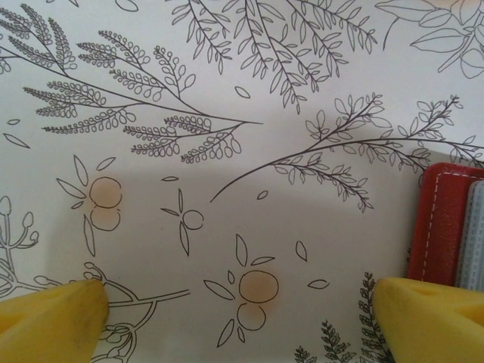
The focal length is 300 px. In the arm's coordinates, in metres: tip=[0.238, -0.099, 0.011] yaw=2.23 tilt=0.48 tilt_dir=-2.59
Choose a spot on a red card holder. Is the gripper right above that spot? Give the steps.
Red card holder: at (446, 181)
Spot straight below the gripper: (249, 287)
Offset right in the image ≈ 0.059 m
Offset up in the image ≈ 0.033 m
Image right, in the arm's axes = (cos(yaw), sin(yaw)) = (cos(2.23), sin(2.23)) = (-0.612, 0.790)
Image up, in the arm's axes = (-sin(yaw), cos(yaw)) = (-0.790, -0.612)
Move = offset right * image right + offset up * image up = 0.059 * (-0.612, 0.790) + 0.033 * (-0.790, -0.612) = (-0.062, 0.026) m
Target = tip + move = (0.238, -0.099) + (-0.062, 0.026) = (0.176, -0.073) m
Length of the move = sqrt((-0.062)^2 + 0.026^2) = 0.067 m
Lined up (within 0.02 m)? 0.067 >= 0.02, so no
